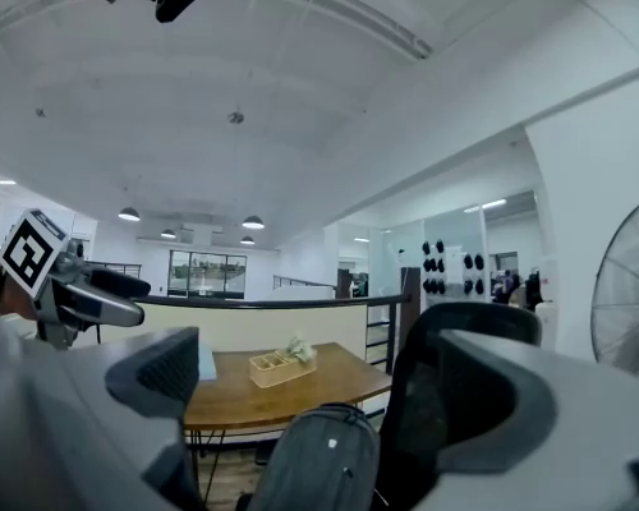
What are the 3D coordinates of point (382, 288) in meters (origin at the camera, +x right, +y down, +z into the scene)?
(1.579, 0.831, 4.724)

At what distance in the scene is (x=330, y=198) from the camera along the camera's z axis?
3244 millimetres

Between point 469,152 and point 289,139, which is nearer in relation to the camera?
point 469,152

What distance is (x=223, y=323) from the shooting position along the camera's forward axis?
1059mm

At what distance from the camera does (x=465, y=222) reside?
2.904m

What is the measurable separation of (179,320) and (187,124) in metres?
3.285

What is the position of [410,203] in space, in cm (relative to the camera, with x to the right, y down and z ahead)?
(204.1, -112.1, 396.2)

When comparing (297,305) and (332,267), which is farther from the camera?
(332,267)

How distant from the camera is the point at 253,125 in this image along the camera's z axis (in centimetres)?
269.5

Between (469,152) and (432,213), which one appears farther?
(432,213)

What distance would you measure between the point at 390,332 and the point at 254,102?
336.6 cm

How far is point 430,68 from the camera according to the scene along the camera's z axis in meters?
1.271

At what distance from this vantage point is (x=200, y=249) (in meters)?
6.281

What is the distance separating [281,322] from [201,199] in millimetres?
5653

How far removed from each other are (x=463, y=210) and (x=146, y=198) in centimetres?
836.1

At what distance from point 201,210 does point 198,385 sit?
6.405 meters

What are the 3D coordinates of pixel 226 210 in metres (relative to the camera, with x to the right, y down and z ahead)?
(-3.101, -1.474, 5.938)

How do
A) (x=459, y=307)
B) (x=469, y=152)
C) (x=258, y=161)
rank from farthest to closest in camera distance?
(x=258, y=161)
(x=469, y=152)
(x=459, y=307)

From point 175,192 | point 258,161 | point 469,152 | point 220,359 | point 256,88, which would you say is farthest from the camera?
point 175,192

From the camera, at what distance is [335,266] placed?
13.895ft

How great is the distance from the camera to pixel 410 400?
468mm

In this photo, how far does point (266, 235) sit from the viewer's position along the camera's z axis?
22.400 feet

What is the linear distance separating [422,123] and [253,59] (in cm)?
207.2
